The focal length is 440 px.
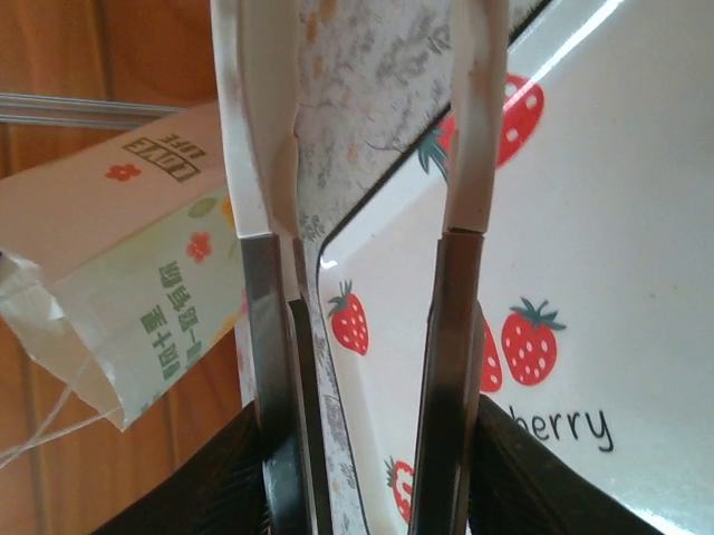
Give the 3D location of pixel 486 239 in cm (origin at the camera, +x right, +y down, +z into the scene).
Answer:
(6.5, -1.7, 22.2)

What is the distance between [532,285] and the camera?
200 millimetres

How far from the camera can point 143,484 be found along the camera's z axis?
2.574 ft

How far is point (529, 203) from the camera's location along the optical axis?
0.197 metres

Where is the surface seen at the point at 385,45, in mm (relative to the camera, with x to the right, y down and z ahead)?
(18, -155, 296)

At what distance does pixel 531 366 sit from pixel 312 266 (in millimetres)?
277

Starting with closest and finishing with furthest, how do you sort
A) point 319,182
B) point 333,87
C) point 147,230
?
1. point 147,230
2. point 333,87
3. point 319,182

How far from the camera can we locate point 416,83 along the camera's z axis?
0.884 ft

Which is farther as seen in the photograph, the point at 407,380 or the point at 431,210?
the point at 407,380

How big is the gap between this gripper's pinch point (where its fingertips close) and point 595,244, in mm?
126

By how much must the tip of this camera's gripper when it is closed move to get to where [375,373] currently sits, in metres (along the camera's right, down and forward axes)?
(0.011, 0.047, 0.242)

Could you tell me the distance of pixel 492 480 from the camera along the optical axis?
74 mm

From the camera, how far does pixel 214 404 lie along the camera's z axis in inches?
33.50

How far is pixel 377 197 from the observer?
0.303 m

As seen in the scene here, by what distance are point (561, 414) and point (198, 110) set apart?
0.406 meters

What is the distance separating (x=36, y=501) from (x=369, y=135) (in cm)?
81.7

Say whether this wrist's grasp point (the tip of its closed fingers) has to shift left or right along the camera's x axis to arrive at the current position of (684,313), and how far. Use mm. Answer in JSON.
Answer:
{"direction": "right", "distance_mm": 108}

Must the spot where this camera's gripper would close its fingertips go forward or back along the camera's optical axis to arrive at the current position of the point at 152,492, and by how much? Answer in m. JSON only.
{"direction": "back", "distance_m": 0.038}

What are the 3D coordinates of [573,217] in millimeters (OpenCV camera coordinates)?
(89, -22, 178)

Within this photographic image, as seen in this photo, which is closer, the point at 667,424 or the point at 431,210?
the point at 667,424

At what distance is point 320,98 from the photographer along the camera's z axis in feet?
1.296

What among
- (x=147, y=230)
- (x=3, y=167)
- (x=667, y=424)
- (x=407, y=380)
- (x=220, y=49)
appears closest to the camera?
(x=220, y=49)

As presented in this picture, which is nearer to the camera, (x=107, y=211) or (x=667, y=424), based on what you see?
(x=667, y=424)

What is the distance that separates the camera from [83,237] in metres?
0.310

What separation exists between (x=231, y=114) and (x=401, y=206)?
0.217 m

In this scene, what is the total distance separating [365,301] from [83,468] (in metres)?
0.699

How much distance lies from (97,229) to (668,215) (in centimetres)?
34.3
